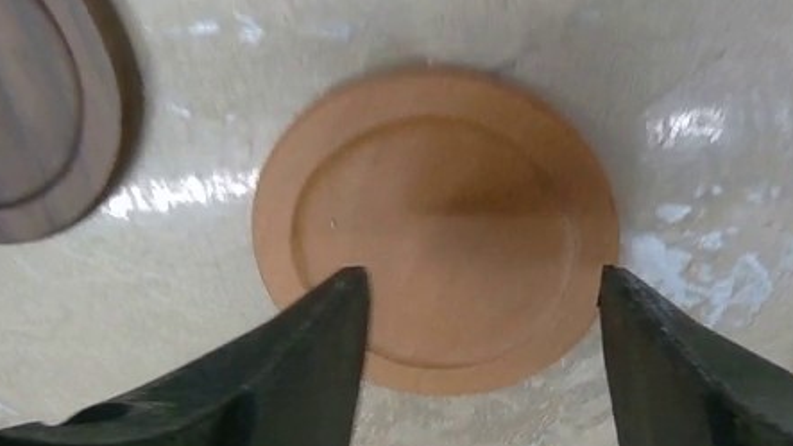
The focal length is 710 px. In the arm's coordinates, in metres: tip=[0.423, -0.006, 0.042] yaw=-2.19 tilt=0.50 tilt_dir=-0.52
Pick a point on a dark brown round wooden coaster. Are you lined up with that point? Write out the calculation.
Dark brown round wooden coaster: at (11, 92)
Spot straight below the gripper: (488, 234)
Offset right in the picture ~ -0.110 m
Offset up in the picture ~ 0.034 m
Picture right, in the arm's axes = (cos(yaw), sin(yaw)) = (cos(-2.19), sin(-2.19)) = (-0.580, -0.814)
Picture up, in the arm's axes = (-sin(yaw), cos(yaw)) = (0.814, -0.580)
Move = offset right * picture right + offset up * picture up = -0.110 * (-0.580, -0.814) + 0.034 * (0.814, -0.580) = (0.091, 0.070) m
Goal = tip + move = (0.423, -0.006) + (0.091, 0.070) = (0.514, 0.064) m
Distance to move = sqrt(0.091**2 + 0.070**2) = 0.115 m
Lined up (within 0.02 m)? 0.115 >= 0.02, so no
